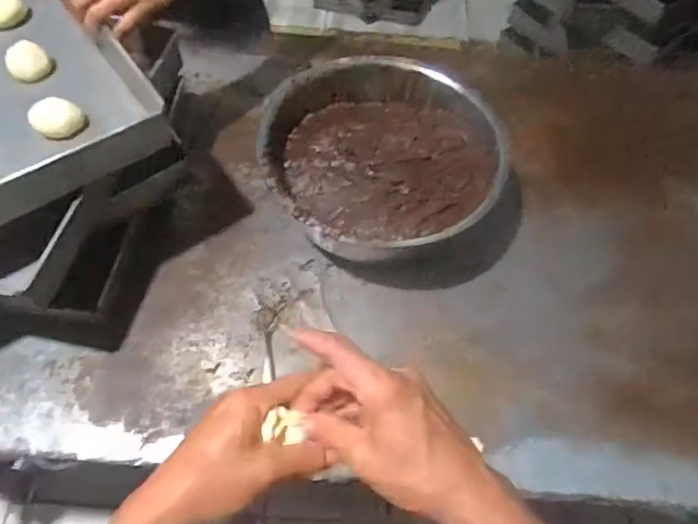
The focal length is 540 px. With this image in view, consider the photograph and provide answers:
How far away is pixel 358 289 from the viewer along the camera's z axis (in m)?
0.79

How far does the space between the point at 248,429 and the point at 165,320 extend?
1.406 feet

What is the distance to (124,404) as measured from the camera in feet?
2.26

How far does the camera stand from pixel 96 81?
0.83 meters

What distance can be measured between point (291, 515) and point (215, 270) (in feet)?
2.65

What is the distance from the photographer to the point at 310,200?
0.78 meters

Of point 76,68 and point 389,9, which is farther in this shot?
point 389,9

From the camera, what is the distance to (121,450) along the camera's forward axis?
659mm

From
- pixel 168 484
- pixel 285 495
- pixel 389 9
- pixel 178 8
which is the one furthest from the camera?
pixel 389 9

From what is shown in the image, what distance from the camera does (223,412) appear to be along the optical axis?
0.37 m

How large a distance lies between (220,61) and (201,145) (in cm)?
22.0

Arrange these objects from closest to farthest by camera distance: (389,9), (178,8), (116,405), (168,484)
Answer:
1. (168,484)
2. (116,405)
3. (178,8)
4. (389,9)

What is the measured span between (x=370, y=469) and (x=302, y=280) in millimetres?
465

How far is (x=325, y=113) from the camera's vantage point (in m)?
0.86

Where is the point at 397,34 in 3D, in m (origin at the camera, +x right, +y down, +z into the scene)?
(0.211, -0.983, 2.334)

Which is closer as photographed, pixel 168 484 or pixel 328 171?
pixel 168 484

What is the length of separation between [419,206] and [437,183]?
4.7 centimetres

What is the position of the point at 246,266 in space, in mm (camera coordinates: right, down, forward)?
(-151, 7, 795)

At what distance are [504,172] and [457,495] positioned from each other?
0.53 m

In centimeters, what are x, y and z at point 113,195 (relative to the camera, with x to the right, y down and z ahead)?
(-30.2, -8.5, 69.1)

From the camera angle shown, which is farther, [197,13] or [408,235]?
[197,13]

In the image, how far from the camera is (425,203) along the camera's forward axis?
77.2 centimetres

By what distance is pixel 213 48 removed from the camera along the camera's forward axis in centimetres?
104.6
